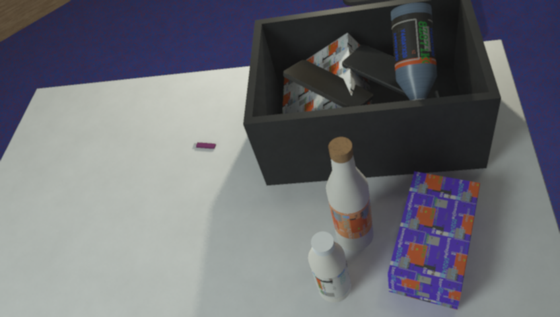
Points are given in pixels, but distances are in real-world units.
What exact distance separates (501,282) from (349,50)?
0.45 meters

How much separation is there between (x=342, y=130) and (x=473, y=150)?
0.716 ft

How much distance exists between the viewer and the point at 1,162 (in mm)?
1091

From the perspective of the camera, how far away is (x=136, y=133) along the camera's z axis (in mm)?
1064

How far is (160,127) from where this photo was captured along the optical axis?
3.480 ft

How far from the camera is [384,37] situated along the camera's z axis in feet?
3.09

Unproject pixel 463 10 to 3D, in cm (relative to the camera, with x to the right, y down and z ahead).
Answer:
(31.2, -25.1, 85.3)

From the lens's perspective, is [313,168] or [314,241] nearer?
[314,241]

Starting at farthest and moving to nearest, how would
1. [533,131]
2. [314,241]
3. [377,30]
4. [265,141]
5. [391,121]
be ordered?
[533,131] > [377,30] > [265,141] > [391,121] > [314,241]

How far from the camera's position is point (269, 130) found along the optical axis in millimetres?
789

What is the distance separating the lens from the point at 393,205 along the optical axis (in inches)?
32.92

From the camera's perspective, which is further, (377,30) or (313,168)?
(377,30)

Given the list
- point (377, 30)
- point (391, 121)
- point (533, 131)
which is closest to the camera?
point (391, 121)

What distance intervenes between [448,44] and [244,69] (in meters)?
0.43

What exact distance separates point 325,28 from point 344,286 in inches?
18.63

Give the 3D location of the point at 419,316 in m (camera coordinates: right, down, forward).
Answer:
(0.200, 0.226, 0.717)

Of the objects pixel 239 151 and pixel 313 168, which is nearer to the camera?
pixel 313 168

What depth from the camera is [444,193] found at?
756mm

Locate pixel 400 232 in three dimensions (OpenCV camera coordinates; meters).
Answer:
(0.176, 0.108, 0.731)

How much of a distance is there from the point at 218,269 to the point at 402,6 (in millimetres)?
511

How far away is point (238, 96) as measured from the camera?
1070 millimetres

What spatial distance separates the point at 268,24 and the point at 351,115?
0.28 metres

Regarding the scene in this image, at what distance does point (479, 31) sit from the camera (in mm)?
803
